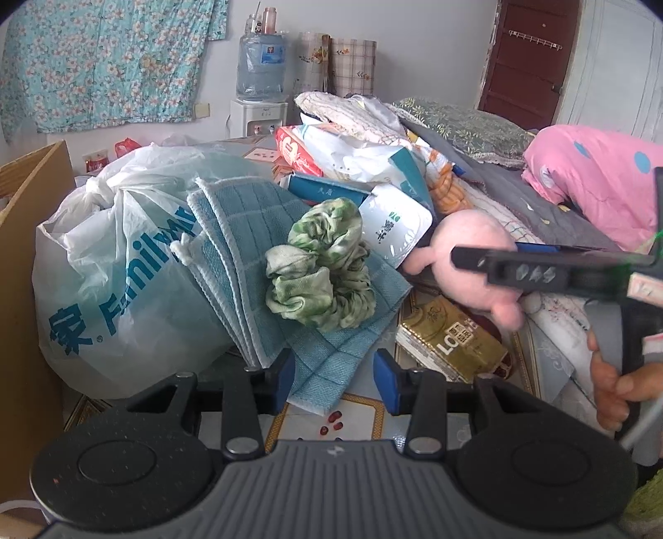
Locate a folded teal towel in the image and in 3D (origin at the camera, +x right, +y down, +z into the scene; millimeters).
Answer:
(249, 248), at (-52, -20, 182)

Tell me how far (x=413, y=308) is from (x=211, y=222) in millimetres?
168

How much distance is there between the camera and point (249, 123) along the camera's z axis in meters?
1.404

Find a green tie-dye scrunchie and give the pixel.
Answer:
(321, 282)

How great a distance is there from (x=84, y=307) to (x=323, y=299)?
0.464 feet

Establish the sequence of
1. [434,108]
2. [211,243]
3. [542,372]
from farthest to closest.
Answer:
1. [434,108]
2. [542,372]
3. [211,243]

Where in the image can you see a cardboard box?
[25,248]

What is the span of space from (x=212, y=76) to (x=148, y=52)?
0.405 metres

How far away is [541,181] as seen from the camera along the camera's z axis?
485 mm

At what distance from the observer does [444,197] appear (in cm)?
27.9

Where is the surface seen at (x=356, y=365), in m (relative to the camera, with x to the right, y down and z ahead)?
(0.015, 0.057, 0.210)

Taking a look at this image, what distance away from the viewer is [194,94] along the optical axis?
132.7cm

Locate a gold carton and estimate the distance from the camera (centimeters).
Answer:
(452, 340), 21.3 centimeters

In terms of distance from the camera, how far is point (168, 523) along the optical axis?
34 millimetres

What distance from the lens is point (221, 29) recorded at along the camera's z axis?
3.739 feet

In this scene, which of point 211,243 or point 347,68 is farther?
point 347,68

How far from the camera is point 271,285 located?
190 millimetres

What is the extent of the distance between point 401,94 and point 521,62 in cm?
116.6

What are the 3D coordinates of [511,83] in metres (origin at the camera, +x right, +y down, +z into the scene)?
(1.456, -1.640, 1.856)

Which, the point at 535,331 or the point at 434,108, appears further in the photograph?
the point at 434,108

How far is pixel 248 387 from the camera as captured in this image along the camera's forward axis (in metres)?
0.087

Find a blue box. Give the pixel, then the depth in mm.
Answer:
[327,190], 268 mm

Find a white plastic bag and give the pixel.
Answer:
[120,265]
